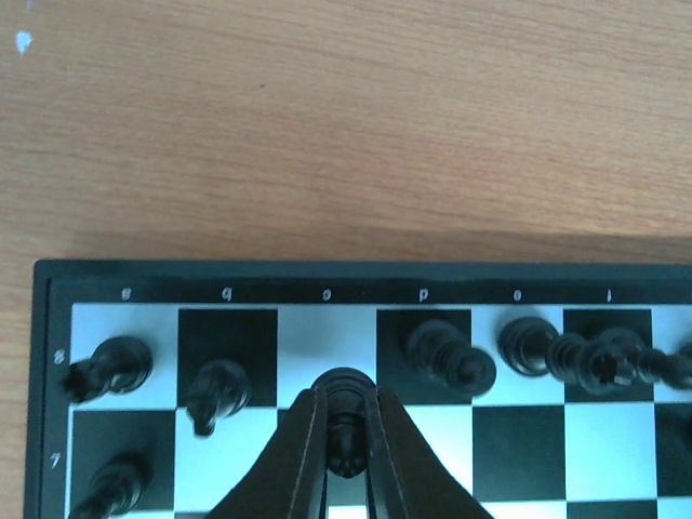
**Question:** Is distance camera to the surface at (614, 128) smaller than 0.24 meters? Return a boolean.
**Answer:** True

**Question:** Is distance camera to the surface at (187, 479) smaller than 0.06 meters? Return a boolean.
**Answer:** False

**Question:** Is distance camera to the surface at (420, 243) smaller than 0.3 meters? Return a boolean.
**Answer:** True

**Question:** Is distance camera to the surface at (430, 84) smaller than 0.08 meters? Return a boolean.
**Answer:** False

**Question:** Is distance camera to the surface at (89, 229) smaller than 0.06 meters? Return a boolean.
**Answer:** False

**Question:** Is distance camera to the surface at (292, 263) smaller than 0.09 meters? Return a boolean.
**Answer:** False

